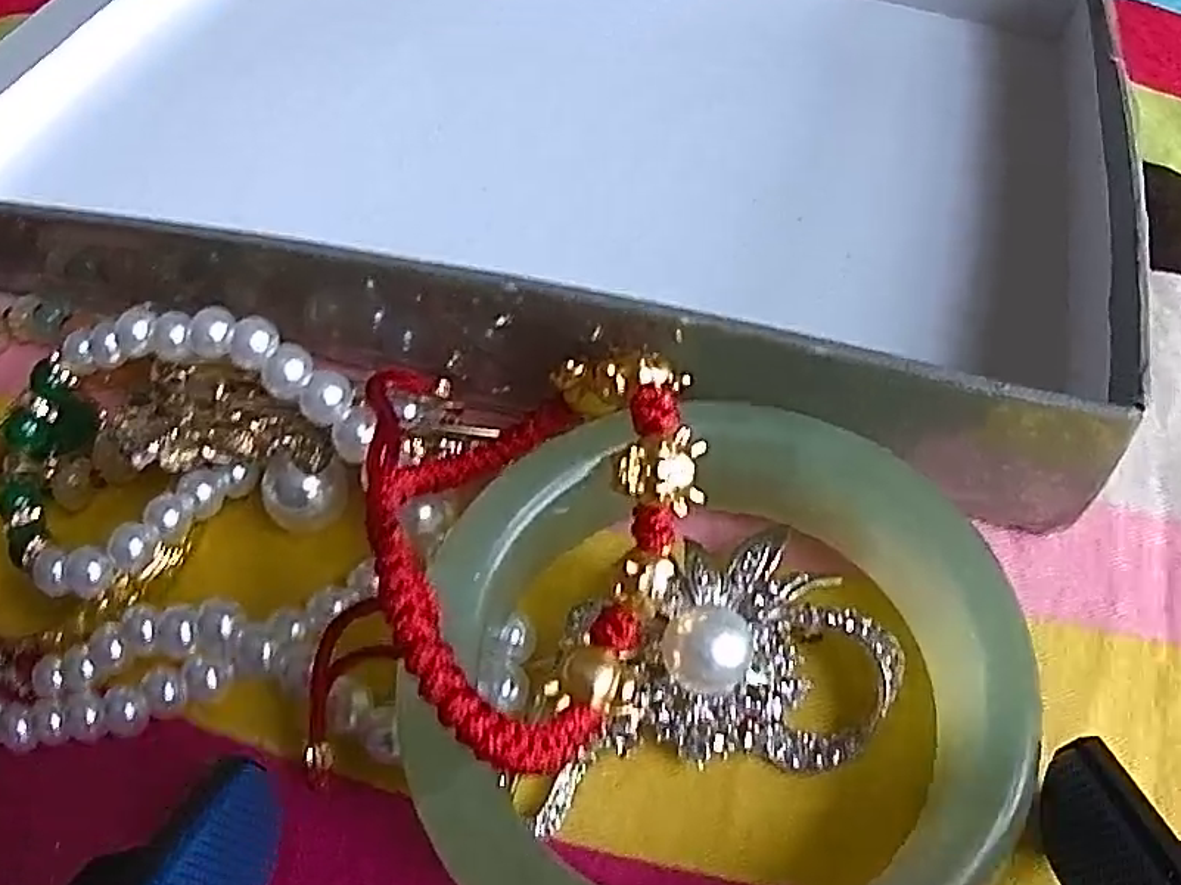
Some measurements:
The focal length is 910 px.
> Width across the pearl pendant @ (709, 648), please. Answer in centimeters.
1.2 cm.
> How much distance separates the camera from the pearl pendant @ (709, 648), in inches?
4.4 in.
